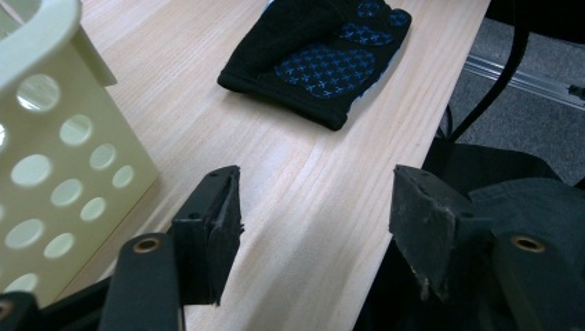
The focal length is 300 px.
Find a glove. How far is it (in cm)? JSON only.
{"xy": [315, 51], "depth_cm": 17.2}
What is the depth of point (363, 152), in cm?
14.7
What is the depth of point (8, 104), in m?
0.067
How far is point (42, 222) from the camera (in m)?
0.090
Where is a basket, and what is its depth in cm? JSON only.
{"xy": [77, 170], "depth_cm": 9.3}
